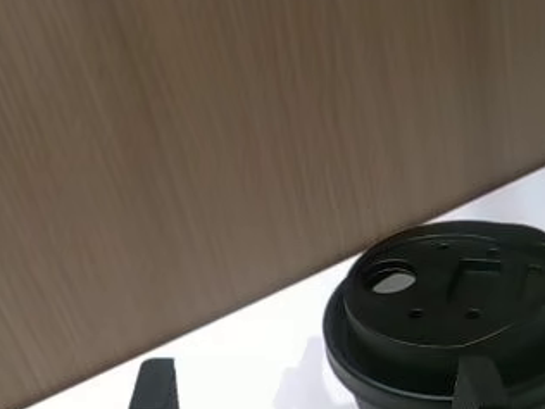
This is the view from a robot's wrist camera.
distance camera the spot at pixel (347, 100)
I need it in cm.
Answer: 39
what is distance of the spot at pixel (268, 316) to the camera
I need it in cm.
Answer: 40
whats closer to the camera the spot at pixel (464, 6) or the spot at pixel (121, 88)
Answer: spot at pixel (121, 88)
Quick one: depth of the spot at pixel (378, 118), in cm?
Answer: 40
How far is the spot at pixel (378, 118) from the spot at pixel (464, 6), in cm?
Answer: 8
